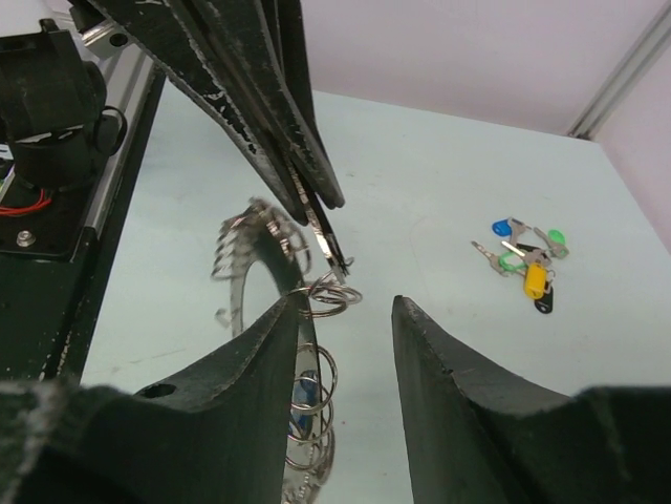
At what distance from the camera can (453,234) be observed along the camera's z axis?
0.542 metres

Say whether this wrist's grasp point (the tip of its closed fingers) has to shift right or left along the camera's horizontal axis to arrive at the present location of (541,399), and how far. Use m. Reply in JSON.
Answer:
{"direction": "right", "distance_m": 0.028}

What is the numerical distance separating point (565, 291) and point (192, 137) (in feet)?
1.579

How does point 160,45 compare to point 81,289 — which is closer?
point 160,45

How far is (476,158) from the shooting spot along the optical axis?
2.142 ft

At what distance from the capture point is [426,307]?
0.466 meters

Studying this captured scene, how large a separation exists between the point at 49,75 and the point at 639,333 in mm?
639

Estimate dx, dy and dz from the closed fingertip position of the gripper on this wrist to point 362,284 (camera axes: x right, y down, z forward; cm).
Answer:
(2.5, 1.5, 31.6)

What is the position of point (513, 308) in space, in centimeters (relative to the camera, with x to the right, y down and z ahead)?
(19.7, 6.2, 49.3)

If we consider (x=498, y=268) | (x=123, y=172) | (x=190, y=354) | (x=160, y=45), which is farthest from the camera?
(x=498, y=268)

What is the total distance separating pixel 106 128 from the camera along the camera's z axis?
46.0 cm

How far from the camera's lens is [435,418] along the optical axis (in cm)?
7.8

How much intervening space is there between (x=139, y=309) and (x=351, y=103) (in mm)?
428

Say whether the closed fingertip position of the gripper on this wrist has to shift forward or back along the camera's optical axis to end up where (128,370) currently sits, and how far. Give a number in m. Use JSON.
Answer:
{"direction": "forward", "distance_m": 0.210}

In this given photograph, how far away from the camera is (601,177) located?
2.297 ft

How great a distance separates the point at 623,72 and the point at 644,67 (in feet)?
0.097

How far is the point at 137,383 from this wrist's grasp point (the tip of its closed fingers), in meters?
0.273

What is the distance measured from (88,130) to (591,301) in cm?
56.8

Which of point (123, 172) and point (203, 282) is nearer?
point (203, 282)

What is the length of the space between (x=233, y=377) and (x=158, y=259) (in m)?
0.378

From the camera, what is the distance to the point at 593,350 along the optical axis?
18.98 inches

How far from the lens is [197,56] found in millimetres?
109

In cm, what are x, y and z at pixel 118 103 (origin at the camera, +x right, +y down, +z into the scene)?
(-25.7, -17.6, 53.9)

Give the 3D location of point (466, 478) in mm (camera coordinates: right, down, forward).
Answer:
(18, 32, 62)

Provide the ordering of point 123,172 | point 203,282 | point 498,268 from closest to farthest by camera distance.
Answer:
1. point 203,282
2. point 123,172
3. point 498,268

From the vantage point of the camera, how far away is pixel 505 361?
0.448 metres

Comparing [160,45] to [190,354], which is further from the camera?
[190,354]
